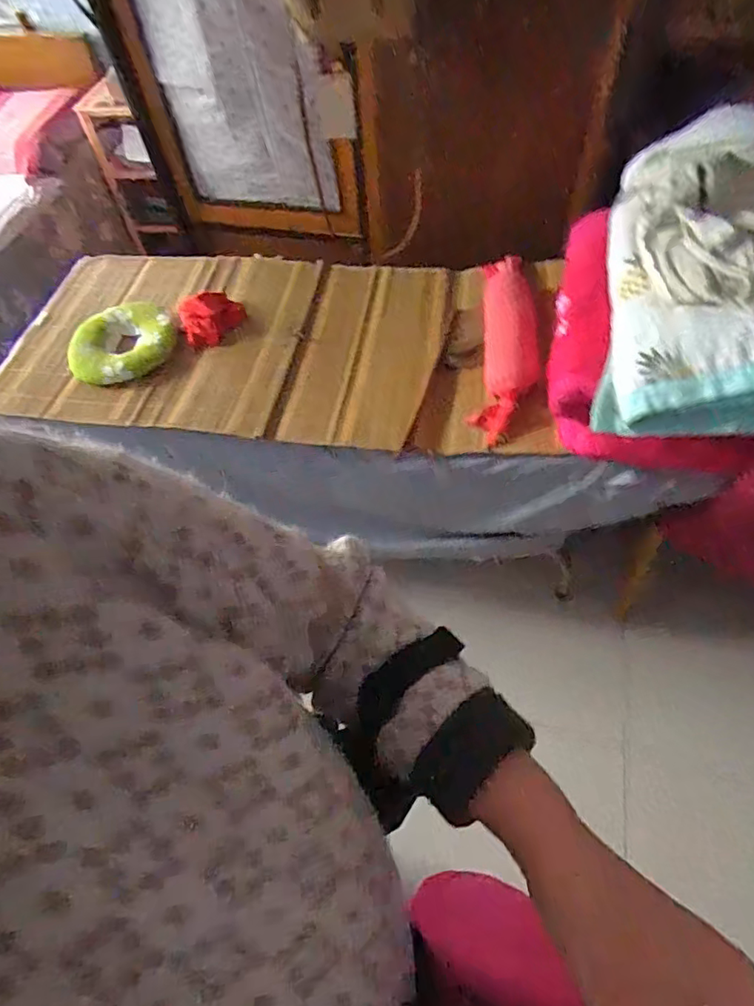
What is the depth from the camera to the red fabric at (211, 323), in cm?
120.9
